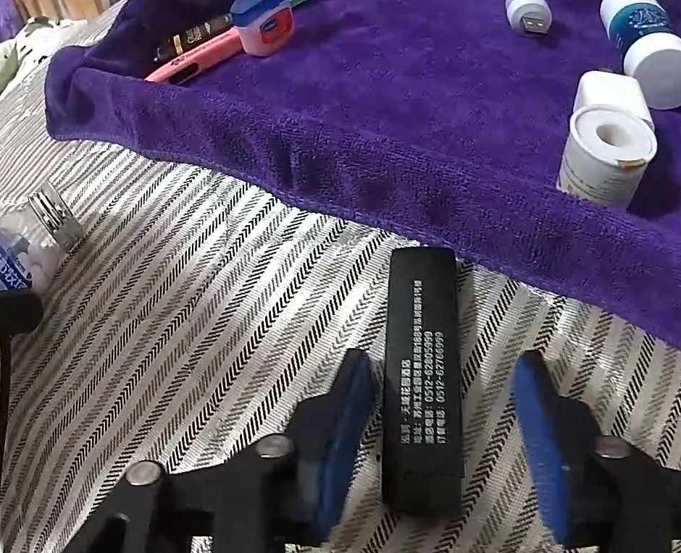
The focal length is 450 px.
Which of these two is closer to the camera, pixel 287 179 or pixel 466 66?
pixel 287 179

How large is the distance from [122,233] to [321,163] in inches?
4.10

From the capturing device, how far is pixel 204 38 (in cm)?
24.3

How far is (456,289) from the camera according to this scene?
12.9 centimetres

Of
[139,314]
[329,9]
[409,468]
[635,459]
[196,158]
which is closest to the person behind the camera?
[635,459]

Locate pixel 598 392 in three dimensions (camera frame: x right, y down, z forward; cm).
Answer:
(7.2, 3.5, 10.9)

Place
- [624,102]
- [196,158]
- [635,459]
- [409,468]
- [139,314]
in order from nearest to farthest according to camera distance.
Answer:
1. [635,459]
2. [409,468]
3. [624,102]
4. [139,314]
5. [196,158]

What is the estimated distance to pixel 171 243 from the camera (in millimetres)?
172

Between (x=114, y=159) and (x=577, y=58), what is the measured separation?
0.812ft

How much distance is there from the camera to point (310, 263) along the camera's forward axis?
15.3 cm

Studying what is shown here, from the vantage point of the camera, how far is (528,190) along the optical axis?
0.346ft

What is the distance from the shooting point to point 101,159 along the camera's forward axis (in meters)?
0.22

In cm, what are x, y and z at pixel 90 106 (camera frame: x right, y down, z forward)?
(-15.1, -9.2, 21.7)

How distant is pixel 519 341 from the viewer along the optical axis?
0.12 metres

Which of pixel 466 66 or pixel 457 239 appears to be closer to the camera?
pixel 457 239

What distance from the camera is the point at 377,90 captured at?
19.2 centimetres

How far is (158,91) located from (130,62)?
95 mm

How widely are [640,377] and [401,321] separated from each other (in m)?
0.07

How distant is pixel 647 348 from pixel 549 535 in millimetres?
64

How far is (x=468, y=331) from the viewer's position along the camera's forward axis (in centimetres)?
12.9

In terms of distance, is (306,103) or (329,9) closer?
(306,103)

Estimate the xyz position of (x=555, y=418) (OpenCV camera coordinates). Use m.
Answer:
(0.044, 0.031, 0.083)

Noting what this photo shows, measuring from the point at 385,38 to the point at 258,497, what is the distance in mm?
224
